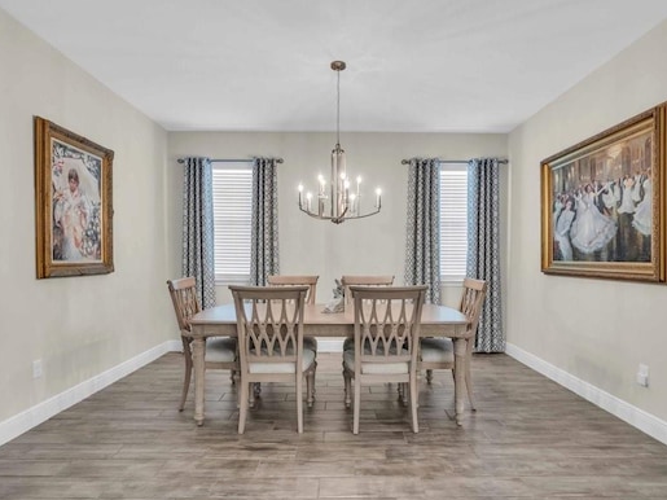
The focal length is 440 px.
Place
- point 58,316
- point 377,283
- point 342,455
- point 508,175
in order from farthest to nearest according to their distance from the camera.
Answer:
1. point 508,175
2. point 377,283
3. point 58,316
4. point 342,455

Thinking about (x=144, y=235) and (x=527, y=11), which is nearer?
(x=527, y=11)

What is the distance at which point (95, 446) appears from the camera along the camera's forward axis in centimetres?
280

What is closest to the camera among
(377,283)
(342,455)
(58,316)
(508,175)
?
(342,455)

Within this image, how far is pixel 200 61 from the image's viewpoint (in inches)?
136

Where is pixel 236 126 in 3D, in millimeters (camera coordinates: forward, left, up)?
(5251, 1159, 1481)

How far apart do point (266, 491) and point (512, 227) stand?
421 cm

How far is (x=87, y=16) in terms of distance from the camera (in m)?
2.83

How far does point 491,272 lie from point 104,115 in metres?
4.50

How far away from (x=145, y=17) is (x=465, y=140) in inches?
154

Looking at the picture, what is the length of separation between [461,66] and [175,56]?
89.0 inches

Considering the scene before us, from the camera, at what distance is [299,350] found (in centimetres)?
297

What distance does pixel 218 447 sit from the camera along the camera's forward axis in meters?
2.78

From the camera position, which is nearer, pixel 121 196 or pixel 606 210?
pixel 606 210

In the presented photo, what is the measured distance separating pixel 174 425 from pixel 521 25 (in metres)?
3.62

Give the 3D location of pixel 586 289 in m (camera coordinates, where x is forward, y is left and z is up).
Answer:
(3.69, -2.14, -0.33)

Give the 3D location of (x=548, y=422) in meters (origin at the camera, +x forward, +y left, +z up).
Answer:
(3.14, -1.54, -1.24)

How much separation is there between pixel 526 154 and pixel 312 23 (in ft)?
10.2

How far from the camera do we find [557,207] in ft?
13.6

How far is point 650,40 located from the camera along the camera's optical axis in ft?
9.62

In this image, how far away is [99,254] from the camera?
3941 mm

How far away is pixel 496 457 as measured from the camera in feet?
8.58

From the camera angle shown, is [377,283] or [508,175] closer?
[377,283]
